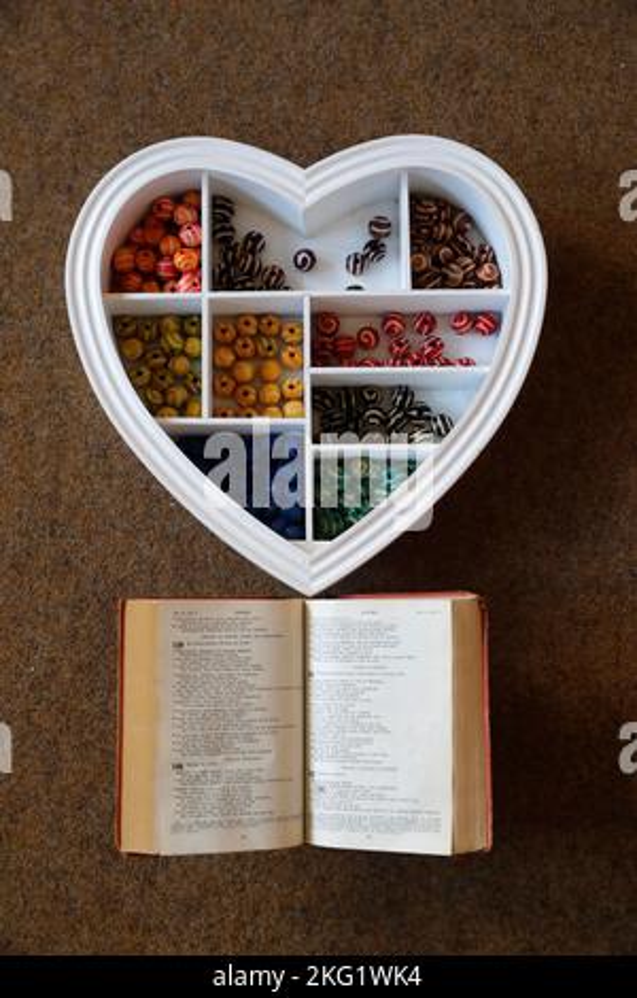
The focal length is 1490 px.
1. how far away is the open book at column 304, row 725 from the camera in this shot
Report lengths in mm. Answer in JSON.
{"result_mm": 867}
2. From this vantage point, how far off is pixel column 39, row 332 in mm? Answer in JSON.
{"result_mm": 973}
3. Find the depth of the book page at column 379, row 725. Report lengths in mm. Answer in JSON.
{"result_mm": 842}
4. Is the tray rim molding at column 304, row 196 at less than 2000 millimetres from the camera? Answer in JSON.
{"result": true}
